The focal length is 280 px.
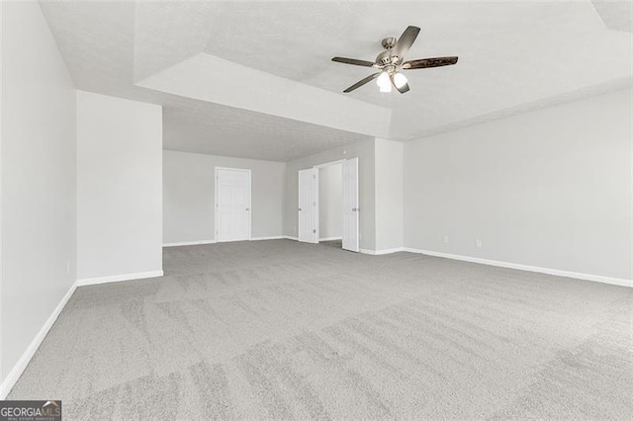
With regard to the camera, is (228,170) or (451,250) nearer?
(451,250)

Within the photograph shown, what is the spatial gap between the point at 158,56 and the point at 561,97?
205 inches

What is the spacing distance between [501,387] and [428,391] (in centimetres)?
43

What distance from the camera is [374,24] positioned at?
2852 millimetres

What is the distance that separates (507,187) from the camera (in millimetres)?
4809

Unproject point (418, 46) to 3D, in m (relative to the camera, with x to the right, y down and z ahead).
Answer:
(1.18, -1.88, 3.25)

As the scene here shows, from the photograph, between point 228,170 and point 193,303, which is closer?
point 193,303

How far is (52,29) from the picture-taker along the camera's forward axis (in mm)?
2412

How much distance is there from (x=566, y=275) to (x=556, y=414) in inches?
148

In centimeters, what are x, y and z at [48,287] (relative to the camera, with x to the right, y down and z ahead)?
(-224, 64, 236)

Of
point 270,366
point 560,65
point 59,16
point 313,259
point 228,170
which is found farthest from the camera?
point 228,170

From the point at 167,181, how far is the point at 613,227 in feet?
28.3

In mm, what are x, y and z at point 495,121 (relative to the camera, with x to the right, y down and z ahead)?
(3138, -1573, 4957)

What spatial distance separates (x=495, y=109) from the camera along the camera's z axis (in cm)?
446

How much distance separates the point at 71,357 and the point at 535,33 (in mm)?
5079

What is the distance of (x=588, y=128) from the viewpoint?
397 centimetres

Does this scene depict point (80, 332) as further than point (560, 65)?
No

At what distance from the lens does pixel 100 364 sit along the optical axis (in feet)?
5.95

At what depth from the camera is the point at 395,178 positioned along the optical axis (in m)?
6.36

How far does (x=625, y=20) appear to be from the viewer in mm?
2785

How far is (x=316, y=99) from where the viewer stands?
462 centimetres

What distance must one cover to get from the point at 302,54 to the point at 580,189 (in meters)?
4.31

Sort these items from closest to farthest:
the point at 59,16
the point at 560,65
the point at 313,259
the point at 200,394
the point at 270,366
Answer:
the point at 200,394
the point at 270,366
the point at 59,16
the point at 560,65
the point at 313,259
